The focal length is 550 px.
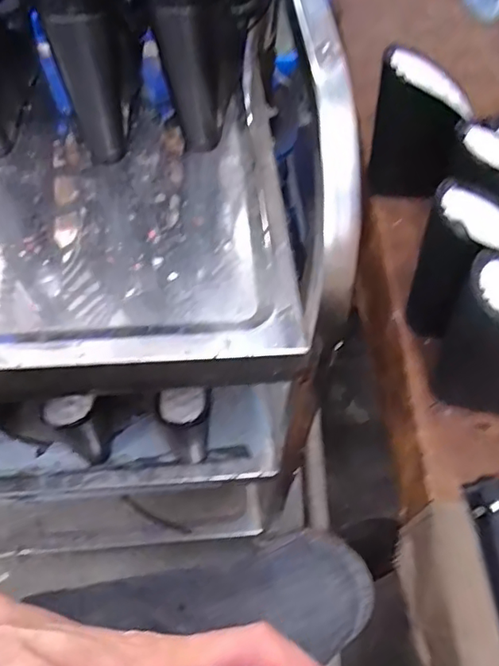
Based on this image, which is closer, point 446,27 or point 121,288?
point 121,288

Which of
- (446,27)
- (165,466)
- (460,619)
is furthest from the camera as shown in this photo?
(446,27)

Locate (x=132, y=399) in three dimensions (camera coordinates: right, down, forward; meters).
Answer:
(-0.150, 0.085, 0.702)

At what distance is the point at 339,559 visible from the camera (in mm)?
497

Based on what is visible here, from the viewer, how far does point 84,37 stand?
431mm

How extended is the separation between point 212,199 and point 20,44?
11.36 inches

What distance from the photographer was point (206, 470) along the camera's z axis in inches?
25.68

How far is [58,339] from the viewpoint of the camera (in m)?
0.422

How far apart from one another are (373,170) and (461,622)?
1.323 feet

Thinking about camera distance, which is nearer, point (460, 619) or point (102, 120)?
point (460, 619)

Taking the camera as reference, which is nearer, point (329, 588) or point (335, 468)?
point (329, 588)

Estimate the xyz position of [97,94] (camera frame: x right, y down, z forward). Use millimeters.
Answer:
(-133, -208, 489)

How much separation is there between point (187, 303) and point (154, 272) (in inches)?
1.74

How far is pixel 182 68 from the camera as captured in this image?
473 mm

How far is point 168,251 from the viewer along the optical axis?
0.479 metres

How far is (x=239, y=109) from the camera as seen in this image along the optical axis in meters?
0.591

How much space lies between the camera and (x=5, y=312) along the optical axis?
1.417 ft

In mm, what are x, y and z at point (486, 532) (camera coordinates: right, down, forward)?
(169, 142, 383)

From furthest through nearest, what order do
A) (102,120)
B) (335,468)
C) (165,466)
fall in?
(335,468) → (165,466) → (102,120)

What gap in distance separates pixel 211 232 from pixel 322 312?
0.460ft

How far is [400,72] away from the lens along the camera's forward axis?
463 mm

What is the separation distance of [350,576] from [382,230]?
33.0cm

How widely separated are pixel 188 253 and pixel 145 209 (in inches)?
2.56
